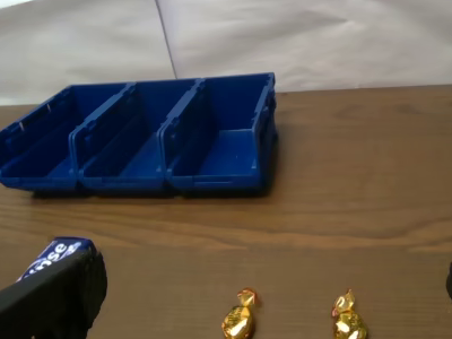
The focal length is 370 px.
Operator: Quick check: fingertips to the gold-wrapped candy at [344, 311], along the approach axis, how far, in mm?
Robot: about 100 mm
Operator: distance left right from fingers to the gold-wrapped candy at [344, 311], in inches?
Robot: 1.7 in right
